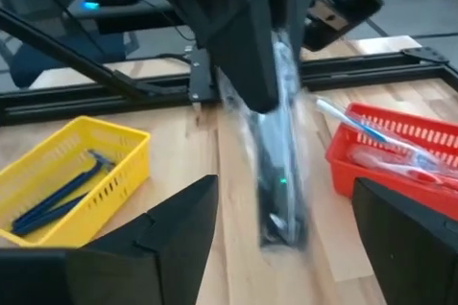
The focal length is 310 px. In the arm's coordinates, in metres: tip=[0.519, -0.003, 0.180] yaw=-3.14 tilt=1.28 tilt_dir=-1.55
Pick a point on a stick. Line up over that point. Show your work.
Stick: at (279, 180)
Going straight down, the gripper lands at: (292, 187)
Offset right in the picture ≈ -0.005 m
Offset up in the picture ≈ -0.004 m
Picture right, in the arm's axes = (cos(yaw), sin(yaw)) = (cos(-3.14), sin(-3.14)) = (-1.000, -0.002)
Picture up, in the arm's axes = (-sin(yaw), cos(yaw)) = (0.002, -1.000)
Move = offset right × picture right + offset up × picture up = -0.005 × (-1.000, -0.002) + (-0.004) × (0.002, -1.000) = (0.005, 0.004) m
Goal = tip + move = (0.519, -0.003) + (0.005, 0.004) = (0.524, 0.001) m
Distance to move = √(0.005² + 0.004²) = 0.006 m
Already lined up (within 0.02 m)? 0.006 < 0.02, so yes
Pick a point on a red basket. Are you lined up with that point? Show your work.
Red basket: at (409, 146)
Going straight down, the gripper lands at: (292, 187)
Offset right in the picture ≈ 0.146 m
Offset up in the picture ≈ 0.193 m
Picture right, in the arm's axes = (cos(yaw), sin(yaw)) = (cos(-3.14), sin(-3.14)) = (-1.000, -0.002)
Picture up, in the arm's axes = (-sin(yaw), cos(yaw)) = (0.002, -1.000)
Move = offset right × picture right + offset up × picture up = 0.146 × (-1.000, -0.002) + 0.193 × (0.002, -1.000) = (-0.146, -0.193) m
Goal = tip + move = (0.519, -0.003) + (-0.146, -0.193) = (0.373, -0.196) m
Distance to move = √((-0.146)² + (-0.193)²) = 0.242 m
Lined up (within 0.02 m)? 0.242 ≥ 0.02, so no
